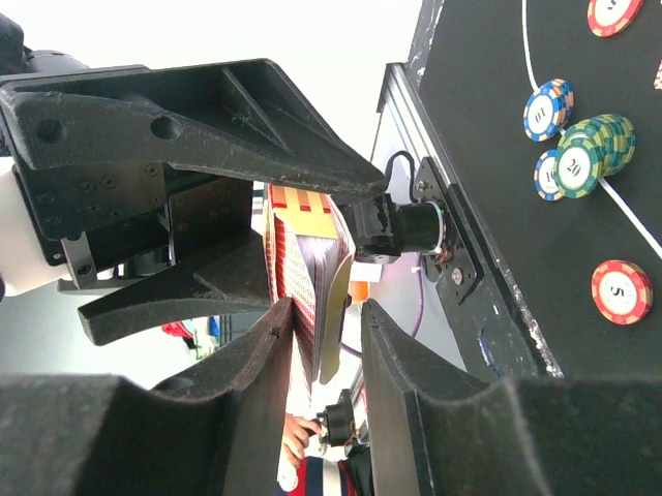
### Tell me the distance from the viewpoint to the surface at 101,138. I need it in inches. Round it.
~5 in

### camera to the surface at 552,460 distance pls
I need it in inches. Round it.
~1 in

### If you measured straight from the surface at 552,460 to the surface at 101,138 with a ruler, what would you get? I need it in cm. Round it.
~14 cm

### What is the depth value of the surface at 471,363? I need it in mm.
~475 mm

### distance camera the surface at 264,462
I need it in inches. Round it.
~3 in

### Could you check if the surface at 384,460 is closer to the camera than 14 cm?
yep

